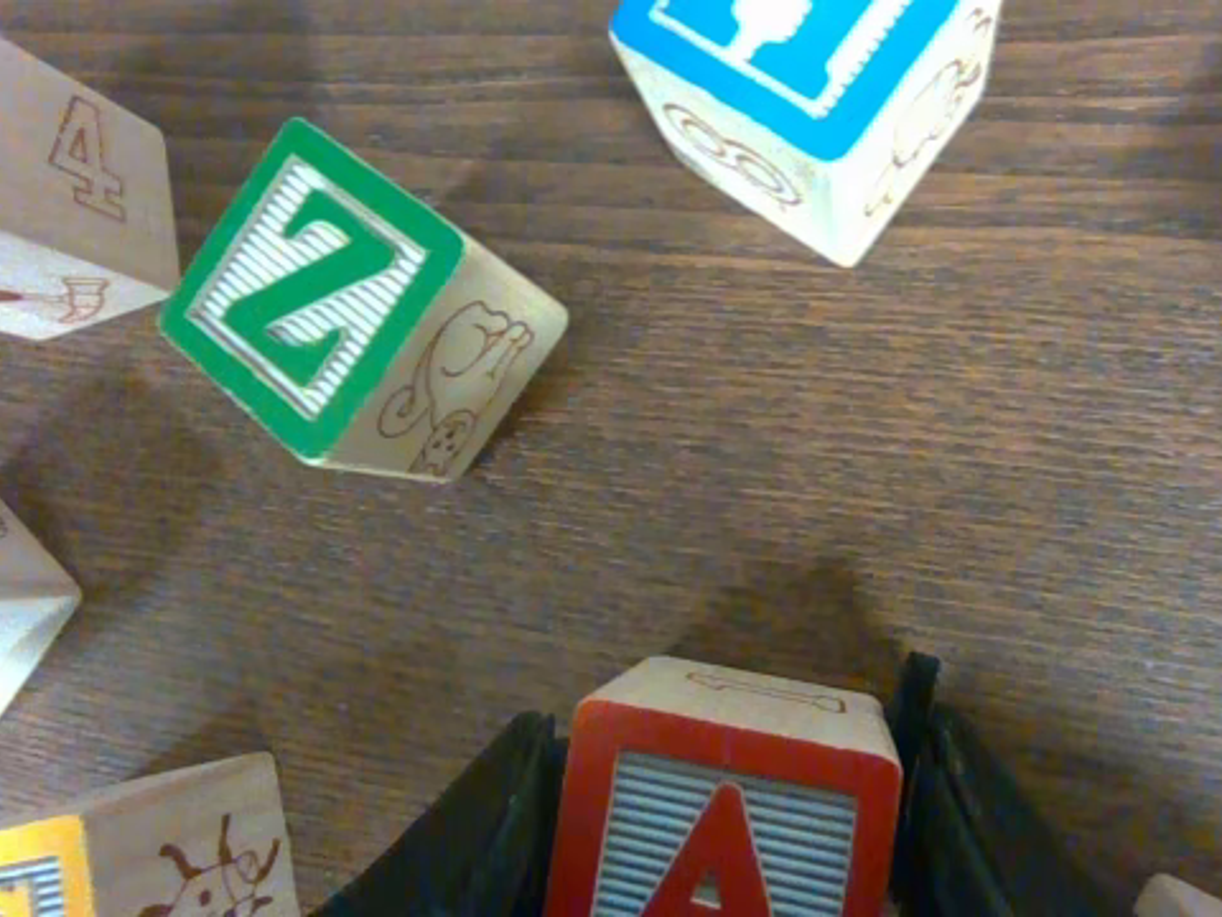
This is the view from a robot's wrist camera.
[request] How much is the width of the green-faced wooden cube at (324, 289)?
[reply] 4.1 cm
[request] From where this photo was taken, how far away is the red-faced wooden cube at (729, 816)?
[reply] 7.4 cm
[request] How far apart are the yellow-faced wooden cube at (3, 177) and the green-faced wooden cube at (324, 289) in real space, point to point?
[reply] 5.5 cm
